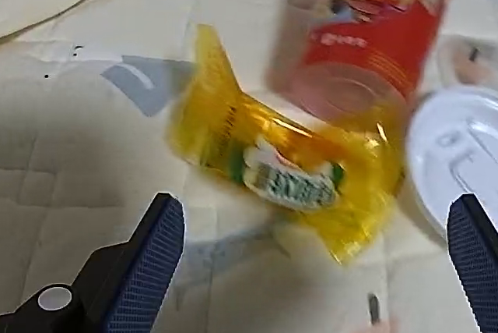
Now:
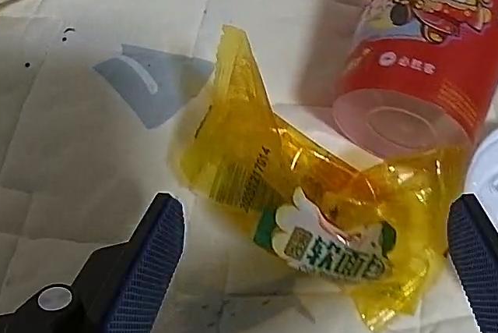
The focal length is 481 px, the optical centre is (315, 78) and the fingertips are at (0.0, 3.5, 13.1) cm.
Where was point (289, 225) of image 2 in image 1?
[254, 163]
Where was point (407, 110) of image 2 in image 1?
[349, 79]
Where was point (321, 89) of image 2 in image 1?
[286, 76]
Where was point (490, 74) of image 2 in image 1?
[420, 45]
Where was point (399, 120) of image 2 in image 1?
[345, 89]
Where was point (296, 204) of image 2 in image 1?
[258, 146]
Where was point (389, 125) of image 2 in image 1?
[338, 95]
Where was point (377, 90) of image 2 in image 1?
[323, 65]
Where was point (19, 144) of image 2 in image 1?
[43, 137]
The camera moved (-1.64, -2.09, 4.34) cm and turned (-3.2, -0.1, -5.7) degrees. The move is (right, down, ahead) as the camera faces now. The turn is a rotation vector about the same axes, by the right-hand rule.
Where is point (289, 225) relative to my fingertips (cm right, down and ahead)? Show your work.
Same point in image 1: (254, 163)
Lens distortion: small
Corrected for the turn = (254, 163) rotated by (3.2, 0.1, 5.7) degrees = (249, 129)
Parallax in y = 129 - 225 = -96 px
Pixels from centre = 129 - 78 = 51 px
Depth = (focal length · move down - pixels from centre · move ahead) / parallax = (481 · (-2.09) - 51 · 4.34) / (-96) = (-1005.29 - 221.34) / (-96) = -1226.63 / (-96) = 12.8 cm
Right of the camera = (x - centre x) · depth / focal length = (289 - 315) · 12.8 / 481 = -0.7 cm
Down from the camera = (y - centre y) · depth / focal length = (225 - 78) · 12.8 / 481 = 3.9 cm
Offset = (right, down, depth) - fingertips = (-0.7, 3.9, 12.8) - (0.0, 3.5, 13.1) = (-0.7, 0.4, -0.3) cm
Between the fingers? yes
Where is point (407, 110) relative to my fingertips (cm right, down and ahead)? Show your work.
Same point in image 1: (349, 79)
Lens distortion: small
Corrected for the turn = (349, 79) rotated by (3.2, 0.1, 5.7) degrees = (351, 56)
Parallax in x = 351 - 407 = -56 px
Pixels from centre = 351 - 315 = 36 px
Depth = (focal length · move right - pixels from centre · move ahead) / parallax = (481 · (-1.64) - 36 · 4.34) / (-56) = (-788.84 - 156.24) / (-56) = -945.08 / (-56) = 16.9 cm
Right of the camera = (x - centre x) · depth / focal length = (407 - 315) · 16.9 / 481 = 3.2 cm
Down from the camera = (y - centre y) · depth / focal length = (110 - 78) · 16.9 / 481 = 1.1 cm
Offset = (right, down, depth) - fingertips = (3.2, 1.1, 16.9) - (0.0, 3.5, 13.1) = (3.2, -2.4, 3.8) cm
Between the fingers? no
